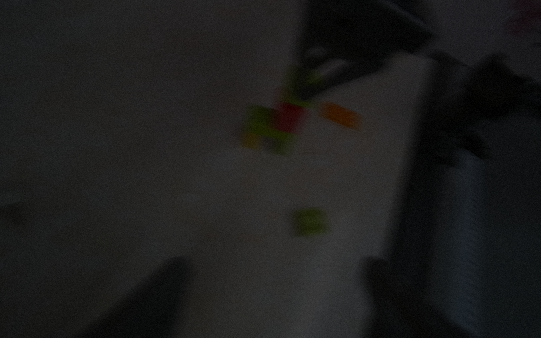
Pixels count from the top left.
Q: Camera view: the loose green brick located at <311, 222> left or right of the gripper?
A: right
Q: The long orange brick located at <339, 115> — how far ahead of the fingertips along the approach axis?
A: roughly 28.2cm
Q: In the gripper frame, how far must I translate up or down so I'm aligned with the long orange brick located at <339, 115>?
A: 0.4cm up
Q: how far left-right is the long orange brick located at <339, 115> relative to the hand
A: 12.4cm to the right
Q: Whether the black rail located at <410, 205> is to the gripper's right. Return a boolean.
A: true
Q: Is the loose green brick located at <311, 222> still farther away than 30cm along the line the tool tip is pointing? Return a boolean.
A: false
